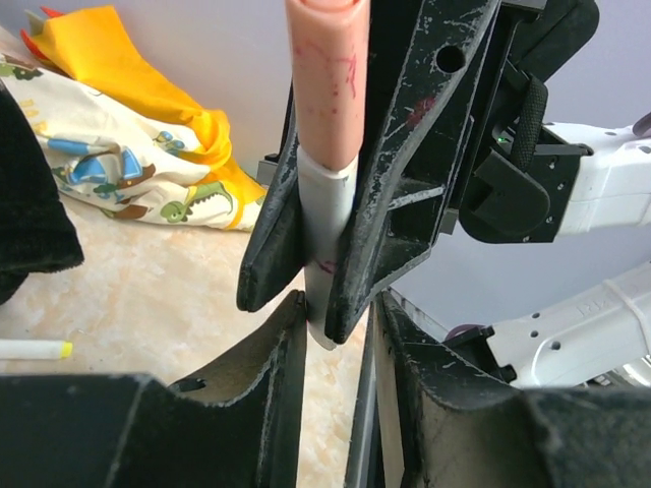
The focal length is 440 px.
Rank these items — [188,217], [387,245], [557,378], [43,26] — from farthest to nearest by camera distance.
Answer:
[43,26] → [188,217] → [557,378] → [387,245]

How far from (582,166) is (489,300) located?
18.92 inches

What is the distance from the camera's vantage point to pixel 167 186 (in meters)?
0.439

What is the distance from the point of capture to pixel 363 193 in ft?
0.333

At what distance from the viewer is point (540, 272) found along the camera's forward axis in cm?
65.0

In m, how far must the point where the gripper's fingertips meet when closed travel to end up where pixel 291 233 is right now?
0.052

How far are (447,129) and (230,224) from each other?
0.421 meters

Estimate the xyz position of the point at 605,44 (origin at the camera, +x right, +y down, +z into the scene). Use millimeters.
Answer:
(337, -240, 512)

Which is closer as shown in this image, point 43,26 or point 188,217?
point 188,217

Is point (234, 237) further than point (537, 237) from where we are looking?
Yes

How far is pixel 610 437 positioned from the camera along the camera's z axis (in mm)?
30

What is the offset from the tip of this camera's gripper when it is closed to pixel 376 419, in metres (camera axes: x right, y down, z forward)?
(0.047, 0.157, 0.289)

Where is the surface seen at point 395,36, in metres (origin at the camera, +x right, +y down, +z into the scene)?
(0.021, -0.063, 0.131)

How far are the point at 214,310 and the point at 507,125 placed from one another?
313 millimetres

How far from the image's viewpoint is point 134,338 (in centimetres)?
35.2

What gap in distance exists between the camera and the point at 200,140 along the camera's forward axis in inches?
19.61

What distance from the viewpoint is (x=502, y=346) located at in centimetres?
35.7

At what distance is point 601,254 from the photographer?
24.46 inches

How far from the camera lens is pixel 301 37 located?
0.066 metres

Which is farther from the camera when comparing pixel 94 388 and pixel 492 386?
pixel 492 386

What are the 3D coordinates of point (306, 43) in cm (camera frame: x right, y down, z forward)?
(-0.3, -3.1, 6.7)

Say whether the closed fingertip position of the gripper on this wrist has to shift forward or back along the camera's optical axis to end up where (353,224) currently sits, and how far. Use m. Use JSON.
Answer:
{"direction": "back", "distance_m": 0.048}

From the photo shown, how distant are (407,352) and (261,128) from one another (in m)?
0.590

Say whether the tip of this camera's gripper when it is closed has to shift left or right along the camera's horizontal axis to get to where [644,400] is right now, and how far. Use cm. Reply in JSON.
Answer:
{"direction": "right", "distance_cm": 1.9}

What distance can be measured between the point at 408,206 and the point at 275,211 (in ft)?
0.206

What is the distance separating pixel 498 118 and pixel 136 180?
320mm

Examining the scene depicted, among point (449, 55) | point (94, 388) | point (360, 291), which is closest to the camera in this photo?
point (94, 388)
